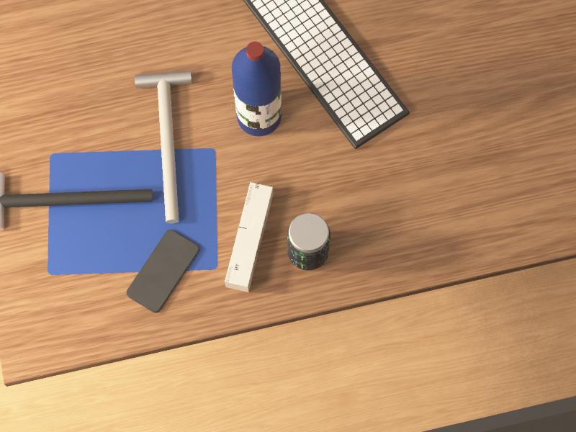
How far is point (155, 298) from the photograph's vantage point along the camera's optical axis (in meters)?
2.540

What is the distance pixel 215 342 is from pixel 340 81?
3.294 ft

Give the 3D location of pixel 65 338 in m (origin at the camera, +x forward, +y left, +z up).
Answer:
(2.527, 0.415, -0.227)

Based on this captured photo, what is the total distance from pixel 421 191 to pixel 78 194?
0.657 m

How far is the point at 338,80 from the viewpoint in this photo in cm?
266.2

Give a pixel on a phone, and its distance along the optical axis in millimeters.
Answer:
(163, 271), 2556 millimeters

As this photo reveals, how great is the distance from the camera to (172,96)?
2.672 m

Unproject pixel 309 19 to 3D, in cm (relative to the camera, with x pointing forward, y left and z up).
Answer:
(270.2, -4.4, 39.1)

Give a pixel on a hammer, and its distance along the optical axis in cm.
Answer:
[166, 131], 262.2 cm

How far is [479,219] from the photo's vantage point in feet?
8.507

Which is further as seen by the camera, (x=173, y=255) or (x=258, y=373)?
(x=258, y=373)

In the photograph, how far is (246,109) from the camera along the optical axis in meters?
2.527

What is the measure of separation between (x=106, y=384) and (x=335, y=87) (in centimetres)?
113.9

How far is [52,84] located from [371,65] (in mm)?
631

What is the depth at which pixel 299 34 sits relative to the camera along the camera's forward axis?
8.844 ft

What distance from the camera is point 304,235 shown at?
245.2 cm

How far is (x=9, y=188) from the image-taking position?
261.6cm

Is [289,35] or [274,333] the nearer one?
[289,35]

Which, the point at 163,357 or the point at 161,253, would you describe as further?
the point at 163,357
